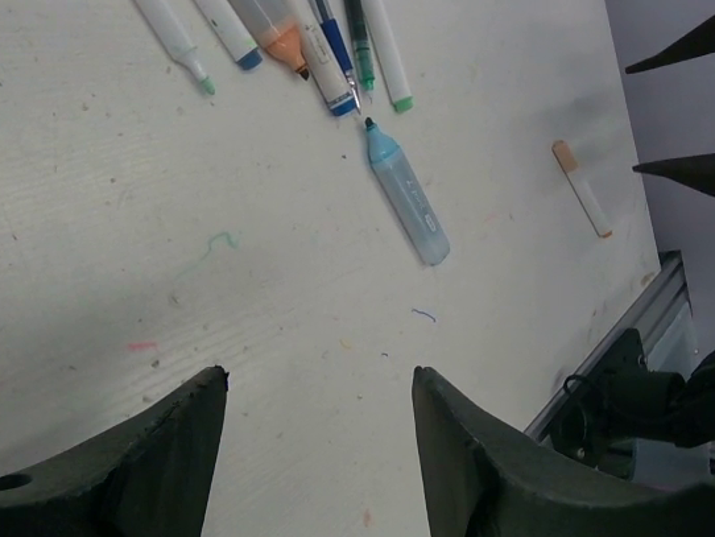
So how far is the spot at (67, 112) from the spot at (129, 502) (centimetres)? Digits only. 18.2
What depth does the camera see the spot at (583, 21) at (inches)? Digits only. 21.6
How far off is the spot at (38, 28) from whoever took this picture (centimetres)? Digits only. 20.3
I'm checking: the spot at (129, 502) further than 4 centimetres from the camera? Yes
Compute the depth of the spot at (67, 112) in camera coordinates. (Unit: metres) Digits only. 0.207
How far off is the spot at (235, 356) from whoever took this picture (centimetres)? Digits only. 24.7
